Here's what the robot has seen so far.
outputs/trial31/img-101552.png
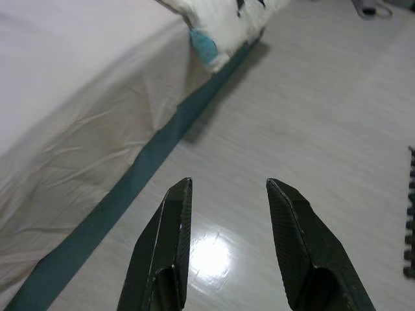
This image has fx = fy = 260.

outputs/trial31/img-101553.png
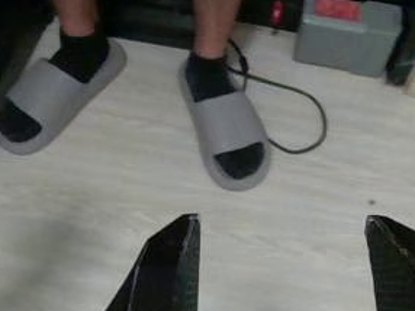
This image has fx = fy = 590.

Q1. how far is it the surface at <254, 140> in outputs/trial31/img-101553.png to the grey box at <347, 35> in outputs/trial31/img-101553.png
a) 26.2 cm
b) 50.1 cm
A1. a

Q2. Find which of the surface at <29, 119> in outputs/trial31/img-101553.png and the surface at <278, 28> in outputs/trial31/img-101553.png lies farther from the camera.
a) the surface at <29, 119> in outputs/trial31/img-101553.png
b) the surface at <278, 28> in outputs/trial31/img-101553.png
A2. b

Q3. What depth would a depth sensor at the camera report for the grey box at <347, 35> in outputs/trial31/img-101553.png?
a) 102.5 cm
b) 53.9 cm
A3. a

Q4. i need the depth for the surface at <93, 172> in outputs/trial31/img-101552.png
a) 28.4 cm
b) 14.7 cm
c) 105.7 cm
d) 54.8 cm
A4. d

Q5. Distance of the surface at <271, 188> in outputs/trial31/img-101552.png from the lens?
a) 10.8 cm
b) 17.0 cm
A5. a

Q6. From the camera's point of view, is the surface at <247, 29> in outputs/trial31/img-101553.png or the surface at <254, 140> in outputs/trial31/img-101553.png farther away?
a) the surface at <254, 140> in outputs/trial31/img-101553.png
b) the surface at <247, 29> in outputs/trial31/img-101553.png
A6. b

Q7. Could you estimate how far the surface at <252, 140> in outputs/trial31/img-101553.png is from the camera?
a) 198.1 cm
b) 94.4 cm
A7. b

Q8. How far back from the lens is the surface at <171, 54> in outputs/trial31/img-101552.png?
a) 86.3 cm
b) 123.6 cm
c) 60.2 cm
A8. c

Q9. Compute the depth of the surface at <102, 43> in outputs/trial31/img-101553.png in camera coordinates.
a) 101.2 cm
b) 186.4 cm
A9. a

